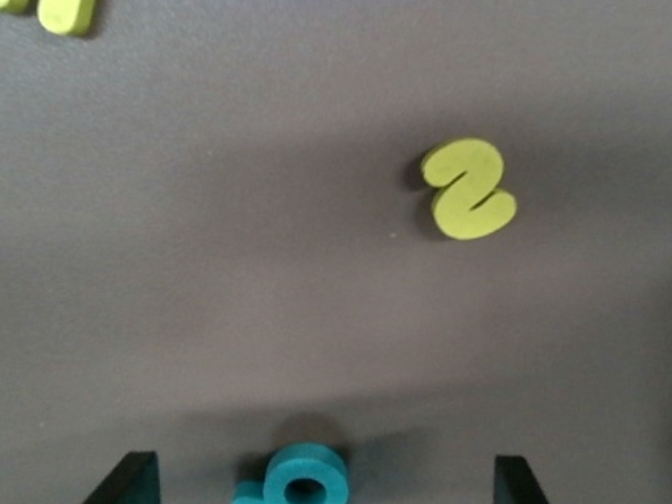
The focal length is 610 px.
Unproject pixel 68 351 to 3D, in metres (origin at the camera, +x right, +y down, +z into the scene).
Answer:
(-0.072, 0.027, 0.170)

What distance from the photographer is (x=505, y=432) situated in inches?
6.87

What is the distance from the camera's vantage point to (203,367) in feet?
0.56

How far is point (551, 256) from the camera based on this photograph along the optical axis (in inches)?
6.30

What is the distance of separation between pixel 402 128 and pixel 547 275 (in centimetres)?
5.6

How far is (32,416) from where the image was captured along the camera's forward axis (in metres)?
0.17

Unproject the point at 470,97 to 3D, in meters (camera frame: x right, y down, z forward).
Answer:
(0.033, -0.038, 0.149)

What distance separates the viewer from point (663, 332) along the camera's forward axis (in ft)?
0.54

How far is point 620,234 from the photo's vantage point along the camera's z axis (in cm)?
15.8

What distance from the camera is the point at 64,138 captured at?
0.15 m

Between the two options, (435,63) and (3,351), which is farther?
(3,351)

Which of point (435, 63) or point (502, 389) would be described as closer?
point (435, 63)

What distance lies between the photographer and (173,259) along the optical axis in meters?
0.16

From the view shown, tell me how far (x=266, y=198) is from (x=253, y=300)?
0.03 m

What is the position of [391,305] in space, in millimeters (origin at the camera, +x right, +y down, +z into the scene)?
(15, 14, 164)

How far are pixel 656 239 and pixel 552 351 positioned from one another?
4.1 cm

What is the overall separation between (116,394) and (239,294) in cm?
4.6

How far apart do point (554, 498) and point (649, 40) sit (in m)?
0.13

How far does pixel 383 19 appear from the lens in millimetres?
145

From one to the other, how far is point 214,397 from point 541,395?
92 mm
